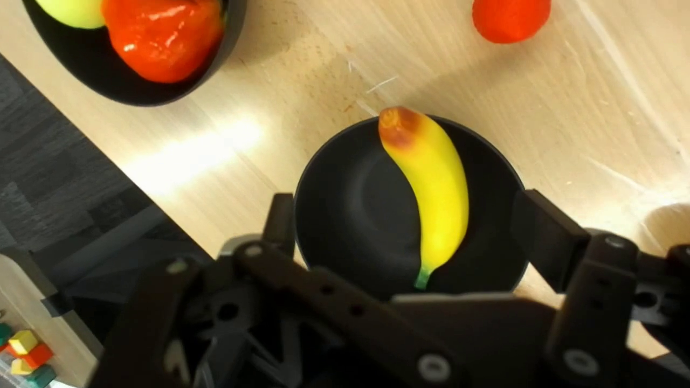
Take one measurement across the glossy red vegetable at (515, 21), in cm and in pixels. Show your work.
Actual span ≈ 4.1 cm
Endpoints: (473, 21), (545, 21)
Span in pixels = 545 − 473 = 72 px
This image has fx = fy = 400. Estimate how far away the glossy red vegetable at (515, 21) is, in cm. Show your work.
Distance from the camera = focal length × actual span / span in pixels = 400 × 4.1 / 72 = 22.8 cm
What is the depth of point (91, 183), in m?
1.604
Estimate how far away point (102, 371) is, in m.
0.072
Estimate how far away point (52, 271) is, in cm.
91.7
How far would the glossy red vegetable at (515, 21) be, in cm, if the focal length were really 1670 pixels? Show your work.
Distance from the camera = focal length × actual span / span in pixels = 1670 × 4.1 / 72 = 95.1 cm
